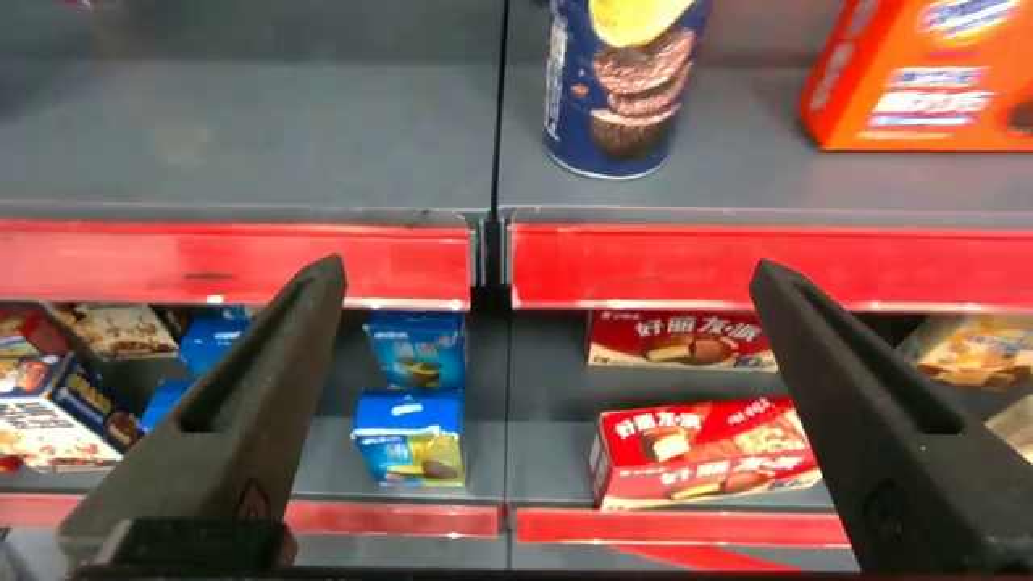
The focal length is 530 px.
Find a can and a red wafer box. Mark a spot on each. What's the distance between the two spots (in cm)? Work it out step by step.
Can: at (622, 41), depth ≈ 20.8 cm
Red wafer box: at (719, 449), depth ≈ 47.6 cm
Offset in the image plane ≈ 28.2 cm
Depth offset = 47.6 - 20.8 = 26.8 cm
Distance = √(offset in the image plane² + depth offset²) = √(28.2² + 26.8²) = 38.9 cm
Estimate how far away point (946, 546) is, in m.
0.067
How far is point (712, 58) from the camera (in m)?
0.335
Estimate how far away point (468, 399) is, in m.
0.616
